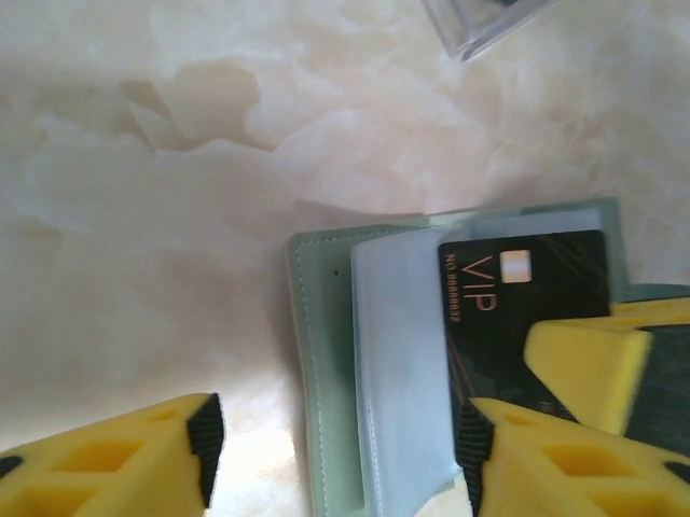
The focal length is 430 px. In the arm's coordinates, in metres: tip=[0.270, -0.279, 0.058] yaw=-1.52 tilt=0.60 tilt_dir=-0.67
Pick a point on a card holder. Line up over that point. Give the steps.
Card holder: at (318, 377)
Where the gripper would land: (279, 364)
Error right in the picture ≈ 0.013 m
Error up in the picture ≈ -0.006 m
Picture right, in the arm's axes = (cos(yaw), sin(yaw)) = (cos(-1.52), sin(-1.52)) = (0.051, -0.999)
Picture up, in the arm's axes = (-sin(yaw), cos(yaw)) = (0.999, 0.051)
Move = error right * picture right + error up * picture up = 0.013 * (0.051, -0.999) + (-0.006) * (0.999, 0.051) = (-0.005, -0.013) m
Target = tip + move = (0.270, -0.279) + (-0.005, -0.013) = (0.265, -0.292) m
Distance to move = sqrt((-0.005)^2 + (-0.013)^2) = 0.014 m
Lined up before moving (within 0.02 m)? 0.014 < 0.02, so yes
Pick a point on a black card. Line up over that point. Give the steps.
Black card: at (518, 312)
Where the gripper would land: (279, 364)
Error right in the picture ≈ 0.075 m
Error up in the picture ≈ 0.016 m
Picture right, in the arm's axes = (cos(yaw), sin(yaw)) = (cos(-1.52), sin(-1.52)) = (0.051, -0.999)
Picture up, in the arm's axes = (-sin(yaw), cos(yaw)) = (0.999, 0.051)
Move = error right * picture right + error up * picture up = 0.075 * (0.051, -0.999) + 0.016 * (0.999, 0.051) = (0.020, -0.074) m
Target = tip + move = (0.270, -0.279) + (0.020, -0.074) = (0.290, -0.353) m
Distance to move = sqrt(0.020^2 + (-0.074)^2) = 0.077 m
Lined up before moving (within 0.02 m)? 0.077 >= 0.02, so no
